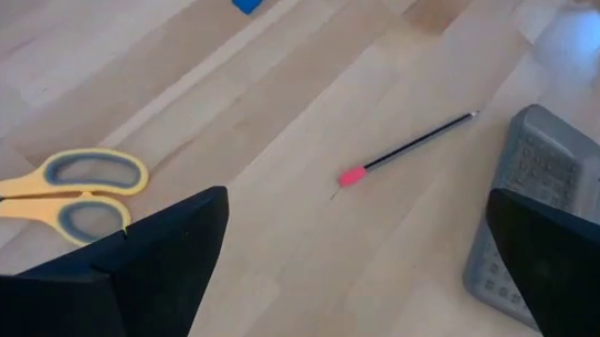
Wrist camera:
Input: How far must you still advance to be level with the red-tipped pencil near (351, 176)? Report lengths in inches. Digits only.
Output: 8.1
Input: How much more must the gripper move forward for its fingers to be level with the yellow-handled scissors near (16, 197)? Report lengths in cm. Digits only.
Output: 12.7
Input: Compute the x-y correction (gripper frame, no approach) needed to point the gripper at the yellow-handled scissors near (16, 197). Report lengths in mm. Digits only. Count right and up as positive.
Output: (-230, -65)
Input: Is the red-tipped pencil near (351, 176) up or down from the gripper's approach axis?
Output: down
